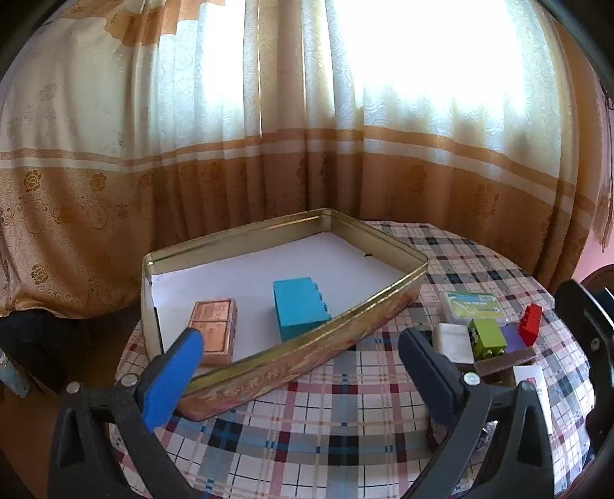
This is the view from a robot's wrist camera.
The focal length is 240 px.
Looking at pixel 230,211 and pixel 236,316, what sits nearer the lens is pixel 236,316.
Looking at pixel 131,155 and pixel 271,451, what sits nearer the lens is pixel 271,451.
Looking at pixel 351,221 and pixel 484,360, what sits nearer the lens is pixel 484,360.
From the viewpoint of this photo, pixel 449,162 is 41 cm away.
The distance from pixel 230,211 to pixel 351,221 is 60 cm.
